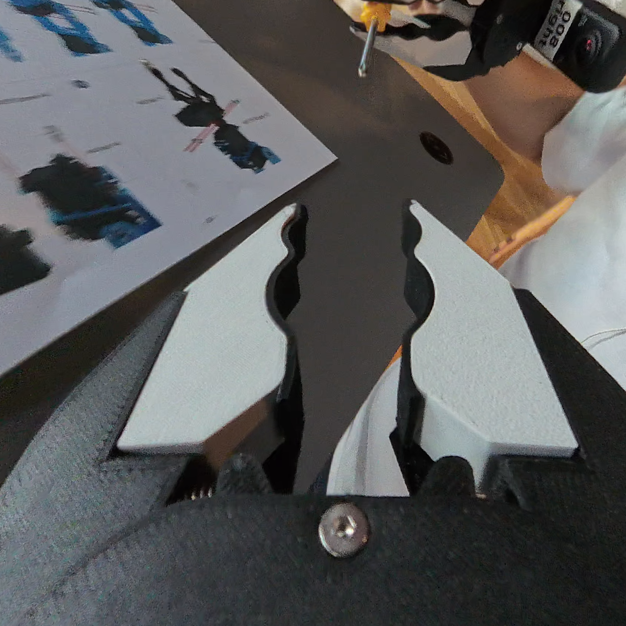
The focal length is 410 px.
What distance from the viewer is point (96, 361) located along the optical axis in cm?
14.5

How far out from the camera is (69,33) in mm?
193

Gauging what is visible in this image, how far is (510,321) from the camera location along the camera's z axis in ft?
0.270

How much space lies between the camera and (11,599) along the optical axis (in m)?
0.059

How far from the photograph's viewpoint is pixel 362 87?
306 mm

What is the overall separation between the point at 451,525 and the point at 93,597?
4.1 centimetres

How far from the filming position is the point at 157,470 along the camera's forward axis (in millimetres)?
68

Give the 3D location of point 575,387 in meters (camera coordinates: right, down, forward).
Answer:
(0.046, 0.012, 0.070)

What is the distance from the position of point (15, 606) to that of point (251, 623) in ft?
0.094

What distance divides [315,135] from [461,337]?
207 mm

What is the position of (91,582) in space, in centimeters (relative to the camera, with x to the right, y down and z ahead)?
(-2.4, 2.9, 5.5)

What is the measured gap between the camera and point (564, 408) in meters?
0.067

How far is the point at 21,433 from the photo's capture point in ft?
0.426

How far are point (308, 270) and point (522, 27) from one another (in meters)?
0.257

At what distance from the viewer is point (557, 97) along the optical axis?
34.3cm

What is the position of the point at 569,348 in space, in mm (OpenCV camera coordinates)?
(50, 6, 76)
